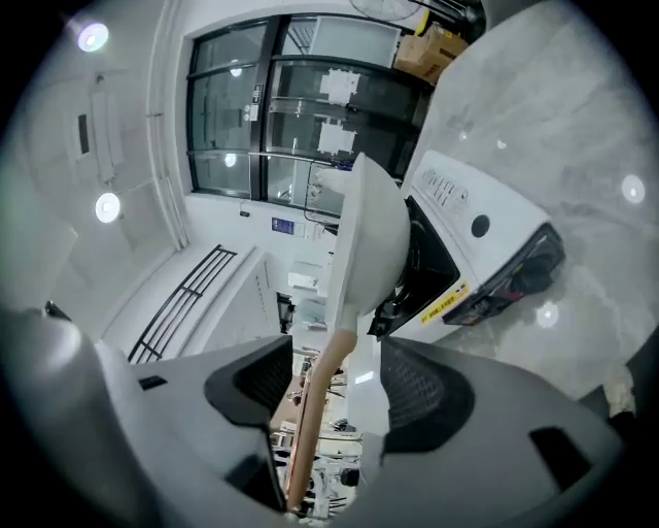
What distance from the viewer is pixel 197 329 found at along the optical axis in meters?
1.850

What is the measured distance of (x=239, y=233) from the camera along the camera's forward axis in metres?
3.117

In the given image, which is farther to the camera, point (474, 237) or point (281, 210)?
point (281, 210)

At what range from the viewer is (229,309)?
7.684 ft

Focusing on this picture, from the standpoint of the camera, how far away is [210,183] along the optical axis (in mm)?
2789

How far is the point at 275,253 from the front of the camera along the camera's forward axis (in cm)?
335.6

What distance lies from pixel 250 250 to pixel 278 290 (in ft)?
4.857

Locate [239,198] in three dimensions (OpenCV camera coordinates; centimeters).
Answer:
(-195.5, -136.0, 281.1)

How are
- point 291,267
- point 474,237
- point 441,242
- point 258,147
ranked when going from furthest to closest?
point 291,267
point 258,147
point 441,242
point 474,237

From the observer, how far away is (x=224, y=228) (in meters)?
3.065

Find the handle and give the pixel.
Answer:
(313, 414)

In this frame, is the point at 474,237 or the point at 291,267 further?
the point at 291,267

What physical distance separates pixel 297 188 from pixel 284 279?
2.273 m

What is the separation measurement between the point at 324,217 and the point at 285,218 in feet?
2.403

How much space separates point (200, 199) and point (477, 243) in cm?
419.8

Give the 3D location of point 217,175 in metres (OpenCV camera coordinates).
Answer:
(-2.532, -1.929, 2.676)

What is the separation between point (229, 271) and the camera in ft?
8.972

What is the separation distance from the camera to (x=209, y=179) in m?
2.740
